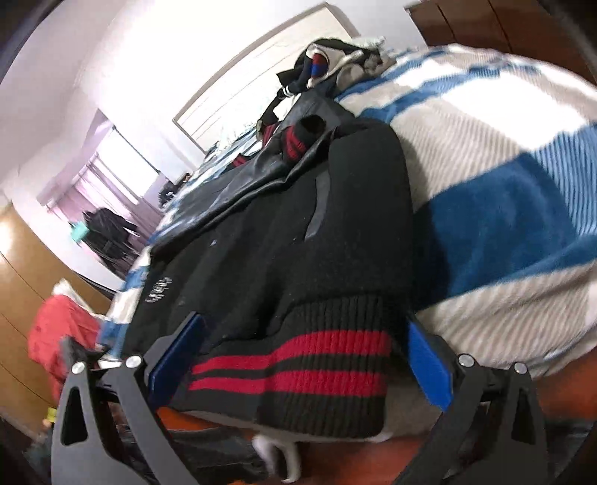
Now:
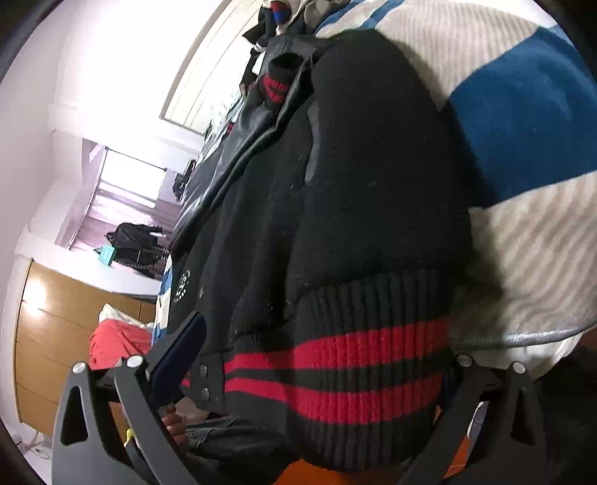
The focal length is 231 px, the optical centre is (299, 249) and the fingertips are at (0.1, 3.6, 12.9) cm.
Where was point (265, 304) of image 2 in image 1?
[255, 319]
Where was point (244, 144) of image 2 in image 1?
[252, 184]
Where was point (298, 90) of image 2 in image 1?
[314, 155]
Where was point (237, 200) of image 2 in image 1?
[236, 232]
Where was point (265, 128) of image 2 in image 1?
[276, 177]
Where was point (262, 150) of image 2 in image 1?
[266, 195]
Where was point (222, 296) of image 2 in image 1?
[207, 309]
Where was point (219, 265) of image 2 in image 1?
[209, 282]
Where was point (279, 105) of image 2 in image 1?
[293, 161]
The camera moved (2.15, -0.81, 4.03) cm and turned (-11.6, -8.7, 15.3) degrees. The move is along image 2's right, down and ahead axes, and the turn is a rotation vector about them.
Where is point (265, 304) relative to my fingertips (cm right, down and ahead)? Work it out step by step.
Match in image 1: (255, 319)
Lens distortion: small
Without the rotation = (255, 319) rotated by (11.6, 8.7, -15.3) degrees = (304, 274)
Disparity in x = 304 − 265 = 39 px
Pixels from centre = 304 − 299 = 5 px
Depth = (focal length × move right − pixels from centre × move ahead) / disparity = (231 × 2.15 − 5 × 4.03) / 39 = (496.65 − 20.15) / 39 = 476.5 / 39 = 12.2 cm
Right of the camera = (x − centre x) × depth / focal length = (265 − 299) × 12.2 / 231 = -1.8 cm
Down from the camera = (y − centre y) × depth / focal length = (304 − 249) × 12.2 / 231 = 2.9 cm
From the fingertips = (right, down, depth) − fingertips = (-1.8, 2.9, 12.2) − (0.1, 3.6, 12.9) = (-1.9, -0.7, -0.7) cm
If I closed now, would that point be between the fingertips? yes
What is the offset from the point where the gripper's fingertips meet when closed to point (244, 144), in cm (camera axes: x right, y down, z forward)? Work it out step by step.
Match in image 1: (252, 184)
Lens distortion: too large to triangulate
Estimated depth ≈ 30.1 cm
Right of the camera ≈ -7.9 cm
Down from the camera ≈ -15.2 cm
From the fingertips = (right, down, depth) − fingertips = (-7.9, -15.2, 30.1) − (0.1, 3.6, 12.9) = (-8.0, -18.8, 17.2) cm
If I closed now, would that point be between the fingertips? no
